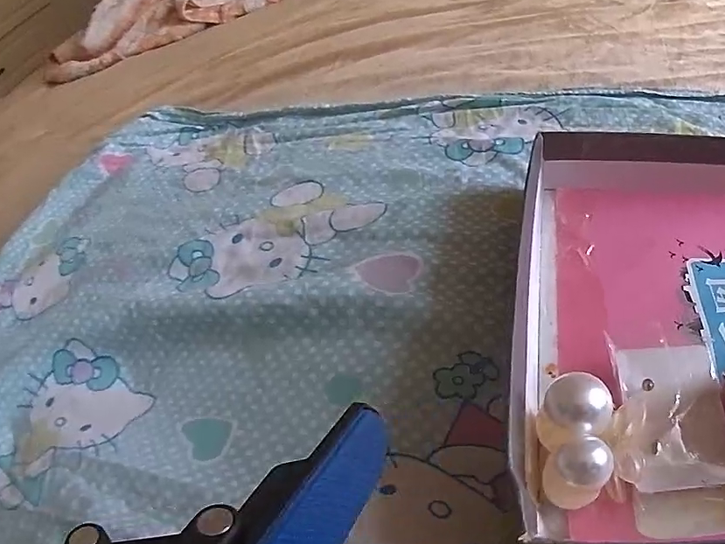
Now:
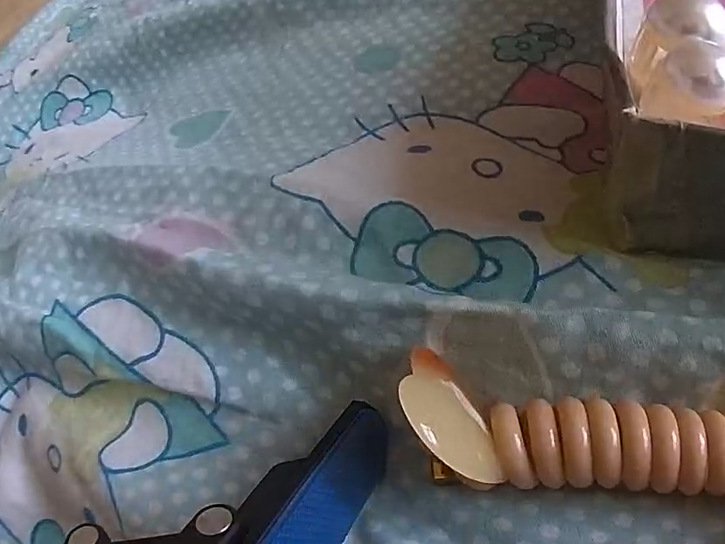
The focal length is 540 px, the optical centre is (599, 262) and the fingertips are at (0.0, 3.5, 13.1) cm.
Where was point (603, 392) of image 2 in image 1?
out of view
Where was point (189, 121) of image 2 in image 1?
[197, 424]
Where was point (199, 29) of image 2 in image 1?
[187, 324]
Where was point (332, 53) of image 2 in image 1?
[306, 375]
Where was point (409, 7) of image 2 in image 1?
[363, 331]
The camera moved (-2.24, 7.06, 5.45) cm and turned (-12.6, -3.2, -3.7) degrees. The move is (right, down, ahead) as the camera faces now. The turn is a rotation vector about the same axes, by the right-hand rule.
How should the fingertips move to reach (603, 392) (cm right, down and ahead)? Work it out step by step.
In image 1: out of view, so can't triangulate
Depth by eye ≈ 10.4 cm
Right of the camera = (x − centre x) × depth / focal length = (603 − 599) × 10.4 / 540 = 0.1 cm
Down from the camera = (y − centre y) × depth / focal length = (392 − 262) × 10.4 / 540 = 2.5 cm
Offset = (right, down, depth) − fingertips = (0.1, 2.5, 10.4) − (0.0, 3.5, 13.1) = (0.1, -1.0, -2.7) cm
Is that point where the fingertips would close? maybe
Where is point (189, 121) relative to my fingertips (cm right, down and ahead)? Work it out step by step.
In image 1: (197, 424)
Lens distortion: too large to triangulate
Depth by eye ≈ 15.0 cm
Right of the camera ≈ -15.0 cm
Down from the camera ≈ -5.2 cm
Offset = (right, down, depth) − fingertips = (-15.0, -5.2, 15.0) − (0.0, 3.5, 13.1) = (-15.0, -8.7, 1.9) cm
Is that point where the fingertips would close? no
